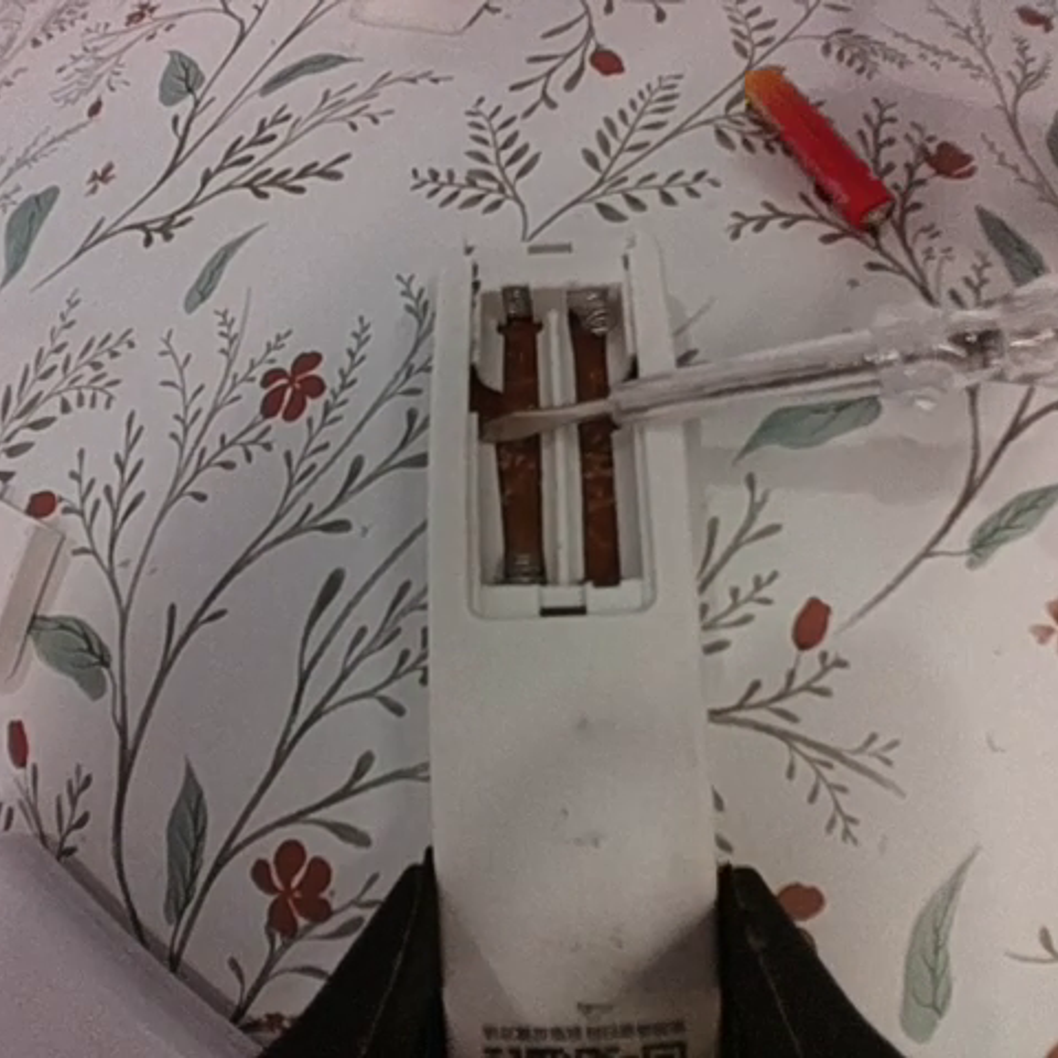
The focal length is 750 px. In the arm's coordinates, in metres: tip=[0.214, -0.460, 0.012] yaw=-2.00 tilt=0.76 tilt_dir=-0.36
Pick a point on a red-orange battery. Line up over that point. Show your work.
Red-orange battery: pixel (862, 199)
Where the gripper would land: (583, 900)
Error right in the image ≈ 0.053 m
Error up in the image ≈ 0.117 m
Image right, in the arm's axes = (cos(yaw), sin(yaw)) = (cos(-2.00), sin(-2.00)) = (-0.416, -0.909)
Image up, in the arm's axes = (-sin(yaw), cos(yaw)) = (0.909, -0.416)
Move = error right * image right + error up * image up = 0.053 * (-0.416, -0.909) + 0.117 * (0.909, -0.416) = (0.084, -0.097) m
Target = tip + move = (0.214, -0.460) + (0.084, -0.097) = (0.298, -0.557) m
Length of the move = sqrt(0.084^2 + (-0.097)^2) = 0.128 m
Lined up before the move (within 0.02 m)? 0.128 >= 0.02, so no
